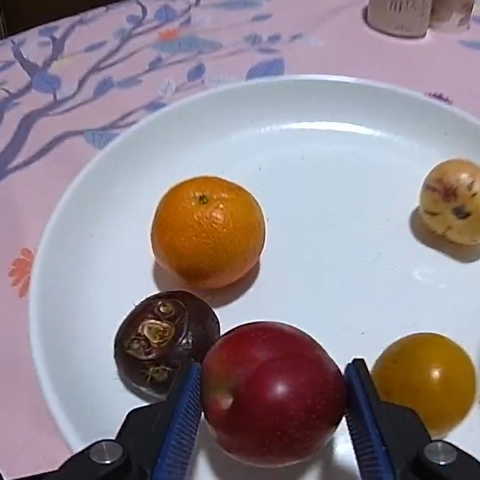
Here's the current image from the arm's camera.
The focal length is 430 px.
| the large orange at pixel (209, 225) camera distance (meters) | 0.16 |
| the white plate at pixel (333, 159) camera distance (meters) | 0.24 |
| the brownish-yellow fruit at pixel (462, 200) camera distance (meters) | 0.18 |
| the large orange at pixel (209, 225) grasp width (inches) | 2 |
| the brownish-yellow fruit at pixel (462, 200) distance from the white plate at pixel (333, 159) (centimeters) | 8 |
